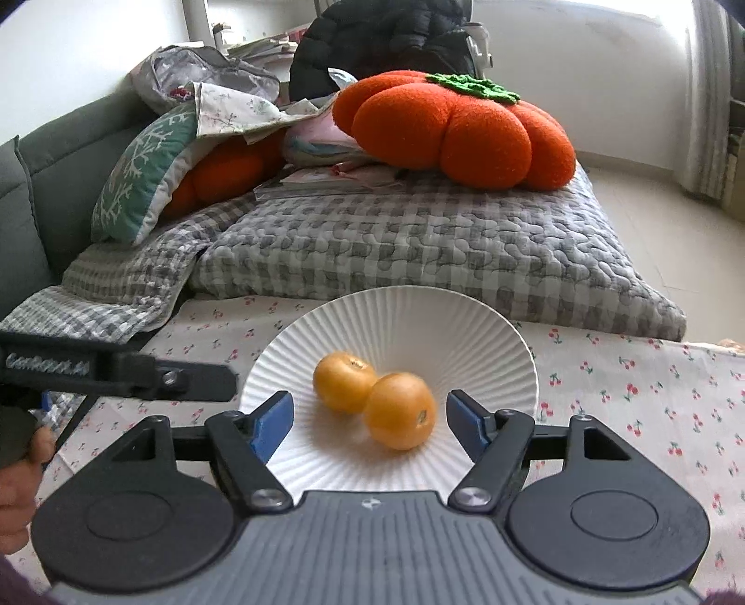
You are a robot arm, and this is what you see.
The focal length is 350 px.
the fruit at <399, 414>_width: 47 mm.
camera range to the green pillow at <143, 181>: 445 mm.
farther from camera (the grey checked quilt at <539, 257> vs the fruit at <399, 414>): The grey checked quilt.
